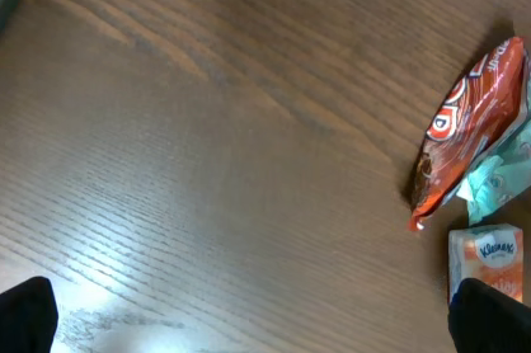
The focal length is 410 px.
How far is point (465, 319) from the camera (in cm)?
8.9
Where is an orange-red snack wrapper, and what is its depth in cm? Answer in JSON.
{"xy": [484, 108], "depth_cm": 31.1}
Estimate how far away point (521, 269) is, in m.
0.321
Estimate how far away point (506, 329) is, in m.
0.075
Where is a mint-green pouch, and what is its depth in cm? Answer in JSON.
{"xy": [507, 172], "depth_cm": 30.2}
